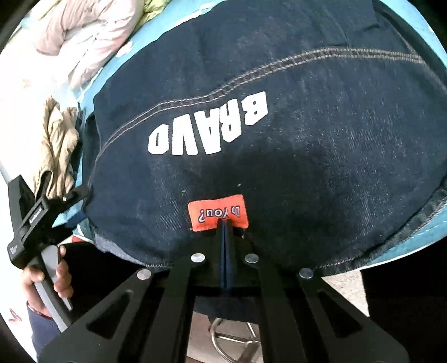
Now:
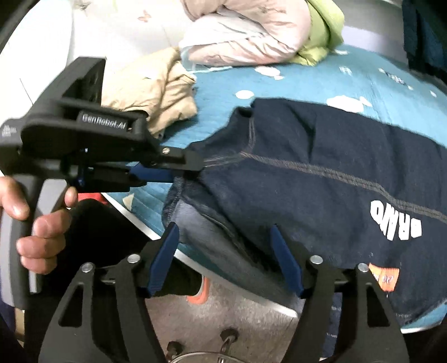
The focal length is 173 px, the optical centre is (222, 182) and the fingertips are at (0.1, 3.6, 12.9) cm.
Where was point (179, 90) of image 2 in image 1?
[57, 135]
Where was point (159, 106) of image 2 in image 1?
[53, 157]
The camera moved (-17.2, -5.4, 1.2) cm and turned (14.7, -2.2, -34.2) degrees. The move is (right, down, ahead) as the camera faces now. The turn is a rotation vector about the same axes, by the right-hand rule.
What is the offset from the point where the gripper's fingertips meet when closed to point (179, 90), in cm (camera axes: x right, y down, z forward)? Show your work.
Same point in image 1: (57, 135)
Lens distortion: too large to triangulate
Depth by eye ≈ 27.7 cm
Right of the camera ≈ -7.9 cm
Down from the camera ≈ -16.7 cm
From the fingertips = (right, down, depth) - fingertips = (-7.9, -16.7, 27.7) - (0.1, 3.6, 12.9) = (-8.0, -20.3, 14.8) cm
Would the fingertips close on that exact spot? no
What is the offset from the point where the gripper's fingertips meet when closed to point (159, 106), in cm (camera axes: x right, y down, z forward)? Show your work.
Same point in image 1: (53, 157)
Lens distortion: too large to triangulate
Depth by eye ≈ 26.4 cm
Right of the camera ≈ -10.8 cm
Down from the camera ≈ -13.1 cm
From the fingertips = (right, down, depth) - fingertips = (-10.8, -13.1, 26.4) - (0.1, 3.6, 12.9) = (-10.9, -16.7, 13.5) cm
Would the fingertips close on that exact spot? no
